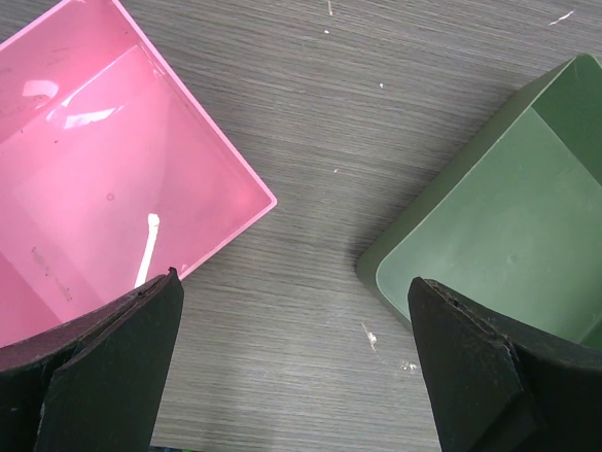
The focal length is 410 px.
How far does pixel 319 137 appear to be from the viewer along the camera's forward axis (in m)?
0.293

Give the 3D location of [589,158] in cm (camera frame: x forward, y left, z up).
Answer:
(30.5, -22.1, 5.2)

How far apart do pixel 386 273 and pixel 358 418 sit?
11.0 centimetres

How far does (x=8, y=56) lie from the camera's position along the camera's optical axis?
0.681 ft

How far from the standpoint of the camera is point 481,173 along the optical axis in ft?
1.003

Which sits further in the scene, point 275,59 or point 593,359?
point 275,59

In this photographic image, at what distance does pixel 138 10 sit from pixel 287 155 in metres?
0.142

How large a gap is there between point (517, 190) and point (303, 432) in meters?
0.244

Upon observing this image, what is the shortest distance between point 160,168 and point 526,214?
0.904ft

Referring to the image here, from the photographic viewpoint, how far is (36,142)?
0.270 metres

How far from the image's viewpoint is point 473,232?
1.000 ft

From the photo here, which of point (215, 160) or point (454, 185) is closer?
point (454, 185)

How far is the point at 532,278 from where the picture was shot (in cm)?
31.0

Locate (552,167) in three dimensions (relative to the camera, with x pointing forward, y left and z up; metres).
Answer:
(0.313, -0.197, 0.046)

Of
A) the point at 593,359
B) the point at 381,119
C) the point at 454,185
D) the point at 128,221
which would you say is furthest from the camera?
the point at 381,119

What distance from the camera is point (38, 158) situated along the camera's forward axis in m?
0.270

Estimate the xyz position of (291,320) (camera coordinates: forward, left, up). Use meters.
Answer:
(0.290, 0.007, -0.068)

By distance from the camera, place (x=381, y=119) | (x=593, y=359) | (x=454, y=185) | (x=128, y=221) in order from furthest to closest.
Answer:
(x=381, y=119) → (x=128, y=221) → (x=454, y=185) → (x=593, y=359)

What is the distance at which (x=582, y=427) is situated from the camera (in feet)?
0.202

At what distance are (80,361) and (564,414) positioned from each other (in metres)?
0.087

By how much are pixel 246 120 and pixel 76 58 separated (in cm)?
10.9

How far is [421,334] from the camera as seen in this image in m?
0.136

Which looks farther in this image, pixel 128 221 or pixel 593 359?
pixel 128 221
